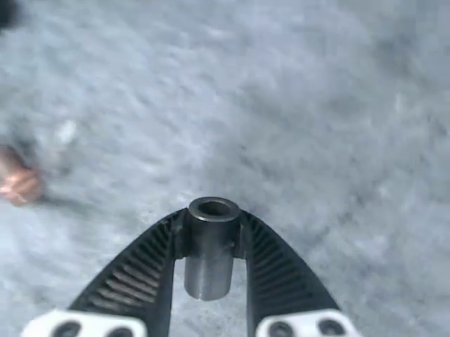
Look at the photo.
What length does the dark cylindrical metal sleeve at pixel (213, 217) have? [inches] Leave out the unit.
1.5
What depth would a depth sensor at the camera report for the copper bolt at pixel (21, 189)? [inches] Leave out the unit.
4.5
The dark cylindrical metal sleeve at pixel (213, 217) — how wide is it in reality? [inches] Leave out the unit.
0.6
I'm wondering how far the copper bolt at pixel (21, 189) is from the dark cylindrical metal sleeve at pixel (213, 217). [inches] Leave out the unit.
2.8
